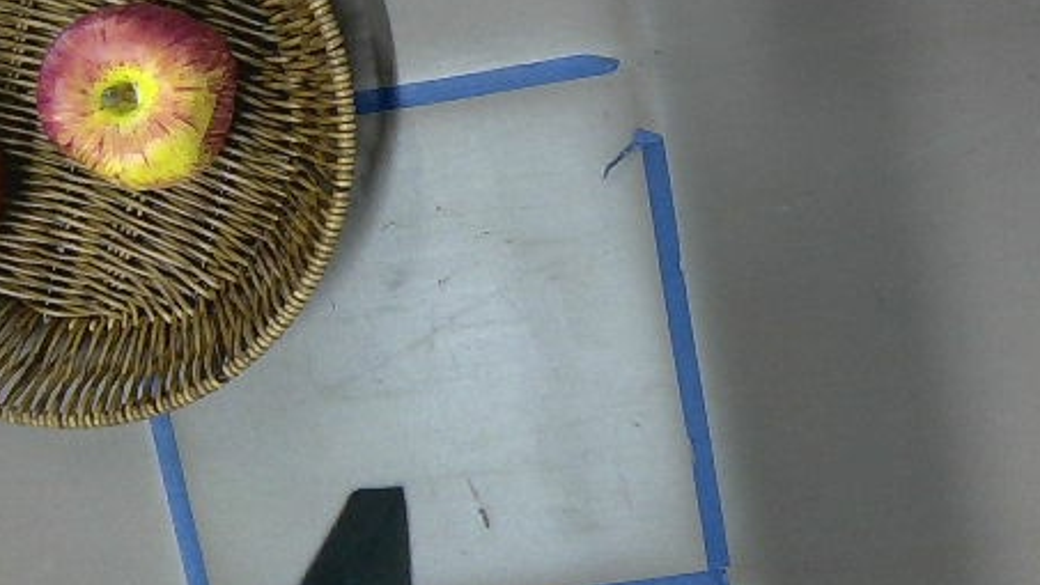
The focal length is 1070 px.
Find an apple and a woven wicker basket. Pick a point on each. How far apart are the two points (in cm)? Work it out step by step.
Apple: pixel (136, 88), depth ≈ 39.2 cm
Woven wicker basket: pixel (109, 306), depth ≈ 46.5 cm
Gap across the image ≈ 10.1 cm
Depth gap = 46.5 - 39.2 = 7.3 cm
Distance = sqrt(gap across the image^2 + depth gap^2) = sqrt(10.1^2 + 7.3^2) = 12.5 cm
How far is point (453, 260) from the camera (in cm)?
46.5
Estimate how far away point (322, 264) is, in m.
0.425
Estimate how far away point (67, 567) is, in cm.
49.4
